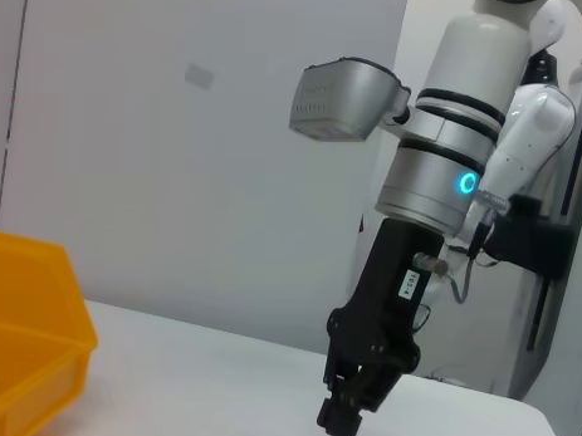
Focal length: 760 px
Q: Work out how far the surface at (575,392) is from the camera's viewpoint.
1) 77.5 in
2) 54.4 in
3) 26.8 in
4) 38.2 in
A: 1
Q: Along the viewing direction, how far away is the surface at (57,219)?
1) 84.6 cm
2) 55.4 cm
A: 1
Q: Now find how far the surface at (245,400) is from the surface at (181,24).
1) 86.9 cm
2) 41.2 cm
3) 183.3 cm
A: 2
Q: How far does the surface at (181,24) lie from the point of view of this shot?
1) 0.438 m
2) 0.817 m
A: 2
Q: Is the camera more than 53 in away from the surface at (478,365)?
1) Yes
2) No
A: 1
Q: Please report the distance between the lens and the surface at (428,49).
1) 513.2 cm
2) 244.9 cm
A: 2
